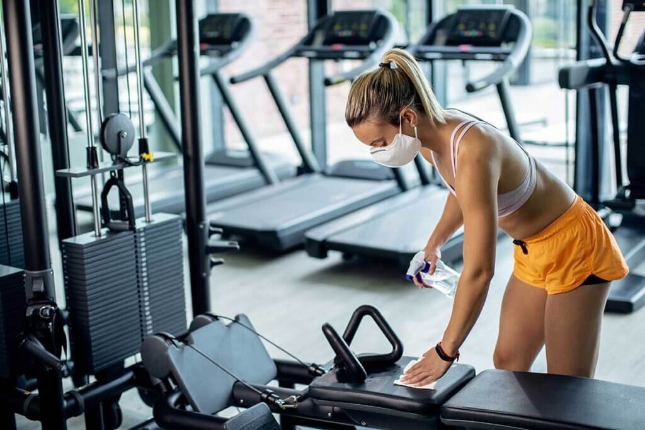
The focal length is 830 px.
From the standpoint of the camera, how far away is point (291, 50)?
581 cm

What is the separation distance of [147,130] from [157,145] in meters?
0.49

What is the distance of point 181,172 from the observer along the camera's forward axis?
22.1 ft

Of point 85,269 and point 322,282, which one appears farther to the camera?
point 322,282

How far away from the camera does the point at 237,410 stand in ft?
9.94

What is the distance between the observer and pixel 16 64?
2.57m

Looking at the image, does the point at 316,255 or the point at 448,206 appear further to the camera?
the point at 316,255

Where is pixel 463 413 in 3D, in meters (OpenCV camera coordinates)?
(0.34, 0.48, 2.00)

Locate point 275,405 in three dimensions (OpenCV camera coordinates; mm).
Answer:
(-141, 572, 2486)

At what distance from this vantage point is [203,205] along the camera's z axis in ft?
10.6

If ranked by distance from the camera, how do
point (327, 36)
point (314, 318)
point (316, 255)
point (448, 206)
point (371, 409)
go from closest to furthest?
point (371, 409)
point (448, 206)
point (314, 318)
point (316, 255)
point (327, 36)

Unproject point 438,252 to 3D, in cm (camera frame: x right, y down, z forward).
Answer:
(36, 12, 256)

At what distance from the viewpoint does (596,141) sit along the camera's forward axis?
177 inches

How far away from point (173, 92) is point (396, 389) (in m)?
5.87

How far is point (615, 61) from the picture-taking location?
4.30 m

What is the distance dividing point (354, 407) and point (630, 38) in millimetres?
4193

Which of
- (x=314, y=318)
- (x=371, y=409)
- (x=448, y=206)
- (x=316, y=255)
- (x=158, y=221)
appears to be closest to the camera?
(x=371, y=409)

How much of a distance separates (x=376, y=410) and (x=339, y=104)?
5.10 metres

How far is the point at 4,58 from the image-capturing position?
303 centimetres

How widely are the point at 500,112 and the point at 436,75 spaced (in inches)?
26.1

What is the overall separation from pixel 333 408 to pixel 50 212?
4786mm

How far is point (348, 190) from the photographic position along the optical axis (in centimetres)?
593
